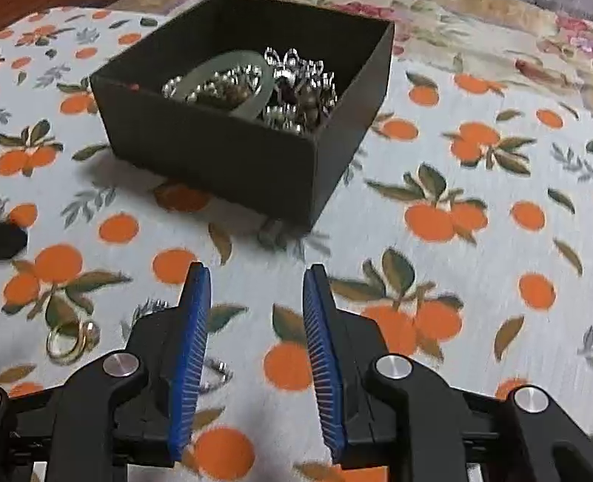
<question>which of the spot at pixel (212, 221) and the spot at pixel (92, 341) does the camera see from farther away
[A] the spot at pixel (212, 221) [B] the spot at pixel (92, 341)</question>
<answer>[A]</answer>
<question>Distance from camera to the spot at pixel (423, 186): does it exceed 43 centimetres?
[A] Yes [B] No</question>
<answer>[B]</answer>
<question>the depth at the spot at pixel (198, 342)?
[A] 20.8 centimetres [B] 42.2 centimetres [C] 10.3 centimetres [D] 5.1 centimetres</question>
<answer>[C]</answer>
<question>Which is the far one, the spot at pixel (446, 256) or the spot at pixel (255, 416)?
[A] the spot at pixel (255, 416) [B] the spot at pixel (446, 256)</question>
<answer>[B]</answer>
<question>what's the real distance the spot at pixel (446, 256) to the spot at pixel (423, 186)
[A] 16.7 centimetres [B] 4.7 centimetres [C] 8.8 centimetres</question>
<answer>[B]</answer>
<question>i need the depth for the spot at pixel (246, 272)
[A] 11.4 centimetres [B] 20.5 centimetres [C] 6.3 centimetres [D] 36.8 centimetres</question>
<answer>[B]</answer>
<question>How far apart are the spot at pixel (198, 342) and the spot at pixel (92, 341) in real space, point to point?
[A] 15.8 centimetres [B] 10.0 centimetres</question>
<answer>[B]</answer>
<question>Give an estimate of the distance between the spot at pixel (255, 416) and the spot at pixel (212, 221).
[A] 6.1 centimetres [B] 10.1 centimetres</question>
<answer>[B]</answer>
